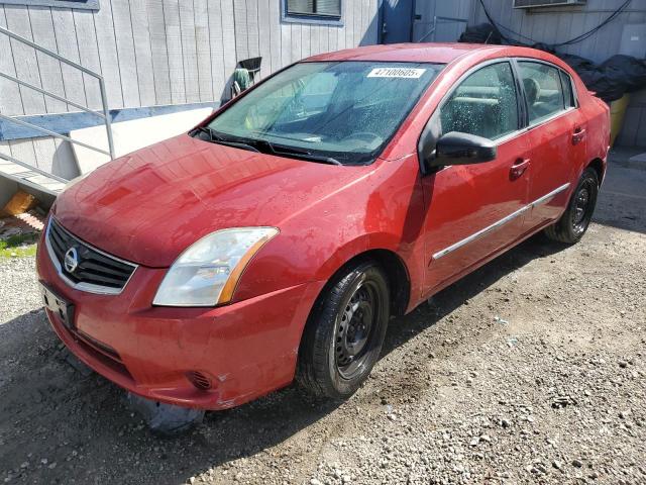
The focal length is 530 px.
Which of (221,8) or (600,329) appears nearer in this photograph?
(600,329)

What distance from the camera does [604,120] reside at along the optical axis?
4422mm

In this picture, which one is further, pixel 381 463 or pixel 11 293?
pixel 11 293

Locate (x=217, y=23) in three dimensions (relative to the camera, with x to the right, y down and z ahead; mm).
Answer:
(-1339, -2774, 6676)

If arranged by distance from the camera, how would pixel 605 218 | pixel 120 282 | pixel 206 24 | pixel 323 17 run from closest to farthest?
pixel 120 282 < pixel 605 218 < pixel 206 24 < pixel 323 17

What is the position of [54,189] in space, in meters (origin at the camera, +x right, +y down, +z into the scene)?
(-2.46, -0.48, 4.80)

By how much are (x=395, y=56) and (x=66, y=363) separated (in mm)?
2635

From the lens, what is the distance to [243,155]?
2762 mm

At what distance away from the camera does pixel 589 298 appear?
369cm

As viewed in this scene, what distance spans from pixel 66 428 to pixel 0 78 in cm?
419

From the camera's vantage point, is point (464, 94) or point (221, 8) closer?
point (464, 94)

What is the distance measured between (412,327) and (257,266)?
61.5 inches

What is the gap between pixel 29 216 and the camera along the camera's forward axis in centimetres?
532

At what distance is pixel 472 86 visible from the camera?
3074mm

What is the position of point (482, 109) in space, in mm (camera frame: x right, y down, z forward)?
(969, -804, 3186)

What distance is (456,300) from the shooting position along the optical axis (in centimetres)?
364

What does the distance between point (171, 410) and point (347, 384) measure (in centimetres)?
84

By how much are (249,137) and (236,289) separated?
1.29 m

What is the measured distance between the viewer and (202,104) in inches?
268

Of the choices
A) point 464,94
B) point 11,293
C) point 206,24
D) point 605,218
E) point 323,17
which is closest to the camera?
point 464,94

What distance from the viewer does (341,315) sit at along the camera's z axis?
7.79 ft

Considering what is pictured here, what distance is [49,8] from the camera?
5289 mm

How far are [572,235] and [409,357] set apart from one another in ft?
7.73
